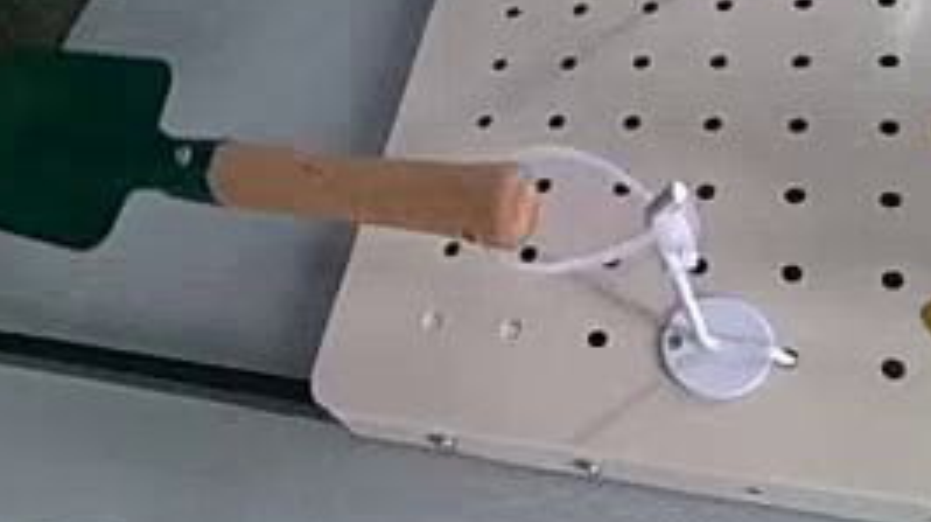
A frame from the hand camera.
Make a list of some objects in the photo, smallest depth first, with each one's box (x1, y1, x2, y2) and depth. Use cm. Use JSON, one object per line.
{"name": "white metal hook", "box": [648, 182, 721, 350], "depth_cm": 15.8}
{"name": "yellow handle", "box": [210, 144, 539, 249], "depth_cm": 16.8}

